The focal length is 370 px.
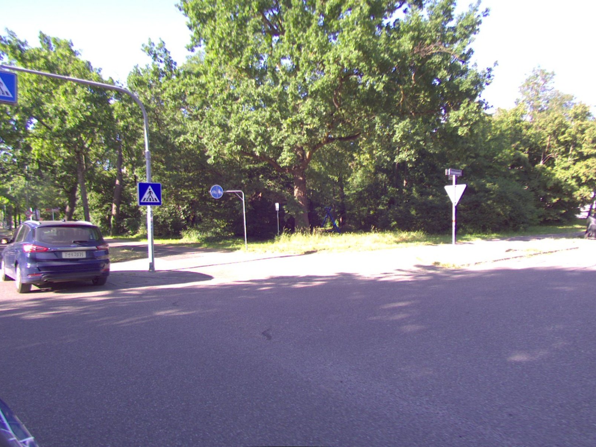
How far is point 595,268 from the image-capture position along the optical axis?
1142 centimetres

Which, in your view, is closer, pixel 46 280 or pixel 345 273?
pixel 46 280

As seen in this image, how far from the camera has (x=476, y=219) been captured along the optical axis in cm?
2744

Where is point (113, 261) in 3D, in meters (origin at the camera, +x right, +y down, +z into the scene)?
(-4.11, 0.82, 8.17)

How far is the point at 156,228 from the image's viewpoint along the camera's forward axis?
3233cm

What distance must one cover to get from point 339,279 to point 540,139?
35.9m

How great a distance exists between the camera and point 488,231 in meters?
27.4

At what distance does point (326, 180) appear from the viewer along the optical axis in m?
26.8

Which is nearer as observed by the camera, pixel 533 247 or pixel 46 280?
pixel 46 280

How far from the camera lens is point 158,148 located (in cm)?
1886

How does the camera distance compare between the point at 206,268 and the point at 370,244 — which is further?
the point at 370,244

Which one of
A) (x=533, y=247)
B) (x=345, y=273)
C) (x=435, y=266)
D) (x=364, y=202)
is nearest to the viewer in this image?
(x=345, y=273)

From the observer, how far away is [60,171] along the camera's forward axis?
1354 inches

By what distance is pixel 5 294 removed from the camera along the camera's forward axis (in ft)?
27.1

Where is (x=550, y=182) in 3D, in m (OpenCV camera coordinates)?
(23.73, -3.72, 35.41)

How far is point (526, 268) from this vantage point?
11.9 m

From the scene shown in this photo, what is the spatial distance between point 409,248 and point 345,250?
11.1 feet

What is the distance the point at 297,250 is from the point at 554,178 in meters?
30.9

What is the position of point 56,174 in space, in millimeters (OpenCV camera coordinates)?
(-21037, -4133, 31973)

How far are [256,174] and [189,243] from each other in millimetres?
6740

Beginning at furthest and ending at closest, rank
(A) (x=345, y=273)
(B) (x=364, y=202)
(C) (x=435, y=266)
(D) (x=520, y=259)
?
(B) (x=364, y=202) > (D) (x=520, y=259) > (C) (x=435, y=266) > (A) (x=345, y=273)

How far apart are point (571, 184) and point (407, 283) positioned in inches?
1399

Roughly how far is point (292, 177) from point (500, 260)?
52.8ft
